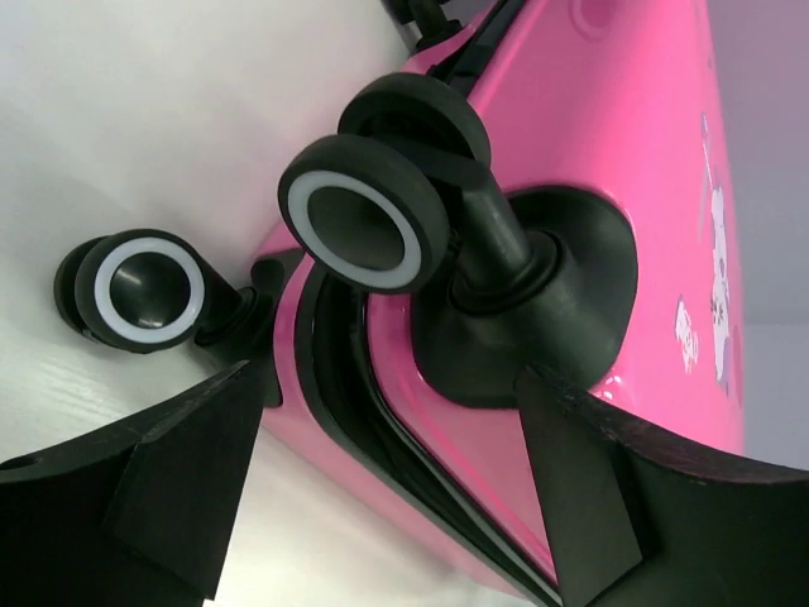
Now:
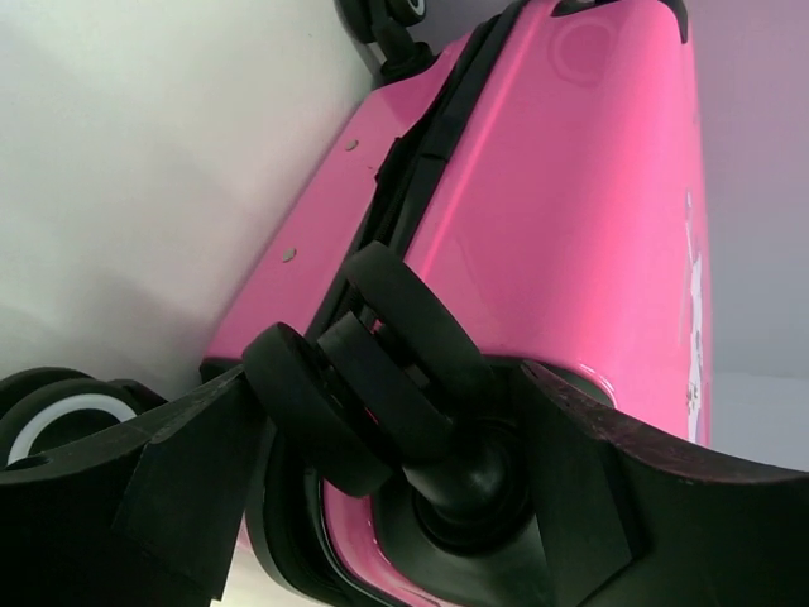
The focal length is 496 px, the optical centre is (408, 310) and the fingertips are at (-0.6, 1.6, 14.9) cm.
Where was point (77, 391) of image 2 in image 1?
[141, 235]
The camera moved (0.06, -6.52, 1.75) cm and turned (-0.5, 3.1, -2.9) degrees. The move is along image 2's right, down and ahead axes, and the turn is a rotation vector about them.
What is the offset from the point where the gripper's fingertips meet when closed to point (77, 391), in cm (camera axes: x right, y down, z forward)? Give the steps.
Match in image 1: (141, 235)
Lens distortion: small
Corrected for the turn = (141, 235) rotated by (0.5, -3.1, 2.9) degrees = (109, 214)
Shift in y = 214 - 391 = -177 px
Pixels from centre = 214 - 310 = -96 px
Depth = (focal length · move down - pixels from centre · move ahead) / shift = (496 · (-6.52) - (-96) · 1.75) / (-177) = (-3233.92 - (-168)) / (-177) = -3065.92 / (-177) = 17.3 cm
Right of the camera ≈ -11.7 cm
Down from the camera ≈ 2.9 cm
From the fingertips = (right, down, depth) - fingertips = (-11.7, 2.9, 17.3) - (-0.6, 1.6, 14.9) = (-11.1, 1.3, 2.4) cm
If I closed now, would that point be between the fingertips? no
